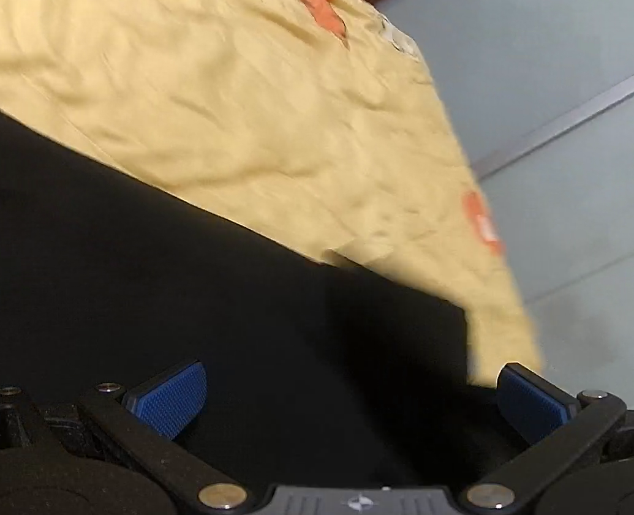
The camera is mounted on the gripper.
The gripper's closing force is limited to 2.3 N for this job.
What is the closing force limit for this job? 2.3 N
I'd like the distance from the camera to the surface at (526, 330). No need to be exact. 445 mm
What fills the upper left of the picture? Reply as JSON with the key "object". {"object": "wrinkled yellow fabric"}
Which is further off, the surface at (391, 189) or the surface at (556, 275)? the surface at (556, 275)
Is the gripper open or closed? The gripper is open, with its fingers set wide apart.
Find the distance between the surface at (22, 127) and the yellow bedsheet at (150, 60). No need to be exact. 97 mm
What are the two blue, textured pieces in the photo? They are the pads on the gripper's fingers.
